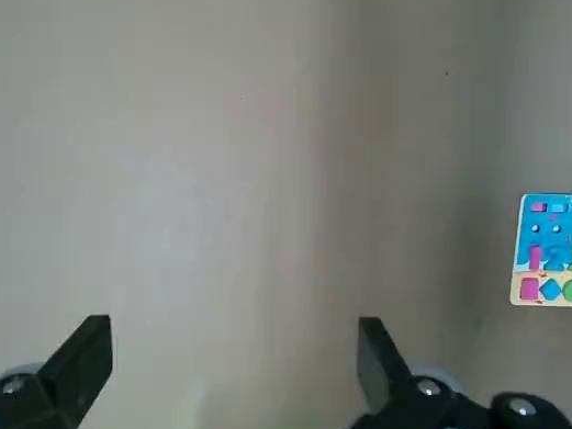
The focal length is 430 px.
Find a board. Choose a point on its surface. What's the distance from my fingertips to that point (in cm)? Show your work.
Where the fingertips would meet: pixel (237, 324), depth ≈ 15.6 cm
Board: pixel (561, 253), depth ≈ 65.2 cm
Ahead = object depth - fingertip depth = 65.2 - 15.6 = 49.6 cm
Right of the fingertips ≈ 47.4 cm
Down from the fingertips ≈ 5.5 cm
Straight-line distance = sqrt(ahead^2 + right^2 + down^2) = sqrt(49.6^2 + 47.4^2 + 5.5^2) = 68.8 cm
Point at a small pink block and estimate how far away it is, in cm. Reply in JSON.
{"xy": [529, 284], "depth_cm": 65.9}
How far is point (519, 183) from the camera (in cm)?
64.1
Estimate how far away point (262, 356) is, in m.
0.680
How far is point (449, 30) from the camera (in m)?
0.609
